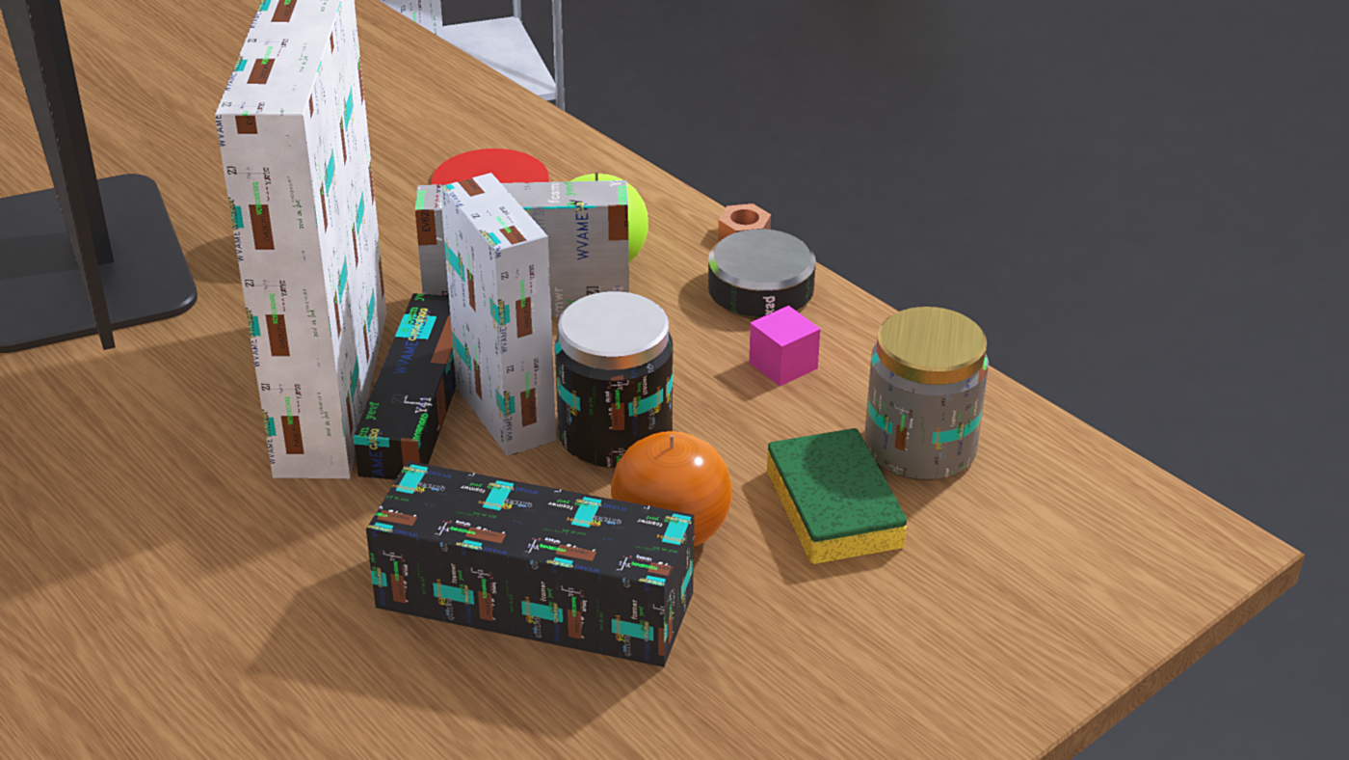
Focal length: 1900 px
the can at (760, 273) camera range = 1.48 metres
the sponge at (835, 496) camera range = 1.29 metres
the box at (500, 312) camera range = 1.28 metres
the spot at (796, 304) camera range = 1.49 metres
